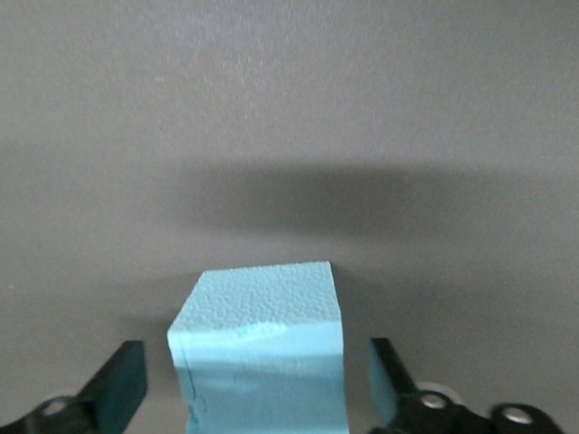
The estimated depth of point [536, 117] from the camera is 16.8 centimetres.
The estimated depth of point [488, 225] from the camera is 17.8 centimetres.
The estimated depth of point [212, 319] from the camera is 13.5 centimetres.
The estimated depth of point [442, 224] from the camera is 17.8 centimetres.
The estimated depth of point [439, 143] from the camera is 17.0 centimetres.
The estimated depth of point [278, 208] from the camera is 17.7 centimetres.
